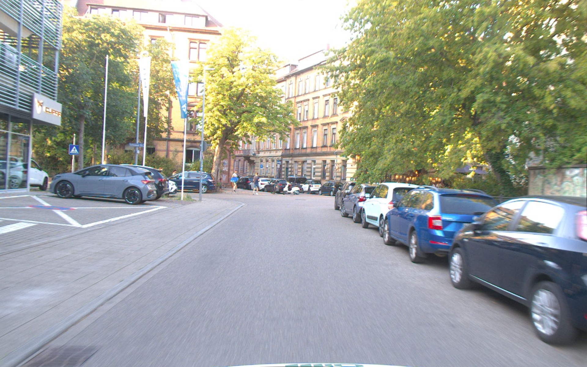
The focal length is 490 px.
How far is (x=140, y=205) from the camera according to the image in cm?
2097

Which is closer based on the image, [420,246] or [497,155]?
[420,246]

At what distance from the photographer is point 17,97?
19.2 m

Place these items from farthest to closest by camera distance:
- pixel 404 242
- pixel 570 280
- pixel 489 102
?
pixel 489 102 → pixel 404 242 → pixel 570 280

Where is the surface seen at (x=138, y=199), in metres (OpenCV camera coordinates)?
(-6.75, 0.76, 20.91)

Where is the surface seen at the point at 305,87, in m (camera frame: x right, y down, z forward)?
(0.98, -11.84, 66.03)

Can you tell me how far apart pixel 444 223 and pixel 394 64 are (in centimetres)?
735

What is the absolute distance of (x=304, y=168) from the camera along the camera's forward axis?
6570 centimetres

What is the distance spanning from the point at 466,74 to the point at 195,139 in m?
38.6

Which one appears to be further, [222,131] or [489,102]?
[222,131]

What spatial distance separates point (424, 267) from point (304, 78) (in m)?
58.7

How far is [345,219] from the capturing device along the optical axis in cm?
1973

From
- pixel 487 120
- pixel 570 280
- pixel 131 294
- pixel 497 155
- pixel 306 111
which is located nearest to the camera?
pixel 570 280

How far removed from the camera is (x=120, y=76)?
2897cm

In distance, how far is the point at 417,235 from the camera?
31.7 ft

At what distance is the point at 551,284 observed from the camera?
5.22 meters

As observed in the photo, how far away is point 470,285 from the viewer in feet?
24.6

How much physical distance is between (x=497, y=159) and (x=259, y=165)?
62.3 meters

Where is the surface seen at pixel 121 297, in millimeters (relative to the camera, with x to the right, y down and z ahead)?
(-2292, 1446, 6415)

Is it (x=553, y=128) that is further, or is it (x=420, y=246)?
(x=553, y=128)

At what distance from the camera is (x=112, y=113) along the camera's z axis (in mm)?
27947

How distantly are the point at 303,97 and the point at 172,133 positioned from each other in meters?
21.2

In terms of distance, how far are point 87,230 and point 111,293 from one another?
6453mm
